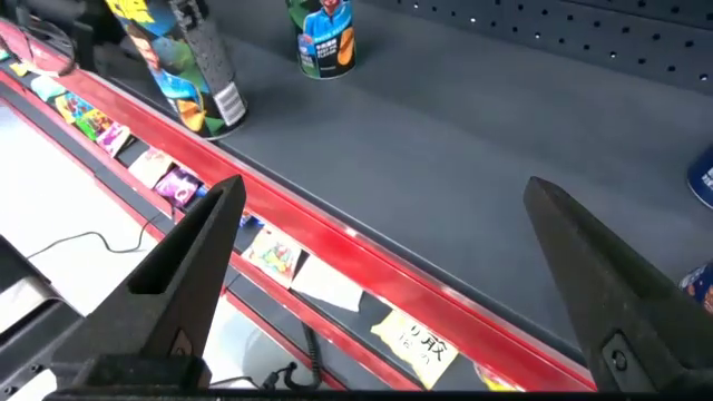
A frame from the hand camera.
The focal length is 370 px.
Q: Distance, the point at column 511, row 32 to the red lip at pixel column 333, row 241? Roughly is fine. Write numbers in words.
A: thirty-two centimetres
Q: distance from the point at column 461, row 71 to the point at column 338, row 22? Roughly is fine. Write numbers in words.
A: fourteen centimetres
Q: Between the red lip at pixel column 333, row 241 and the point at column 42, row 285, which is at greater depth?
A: the point at column 42, row 285
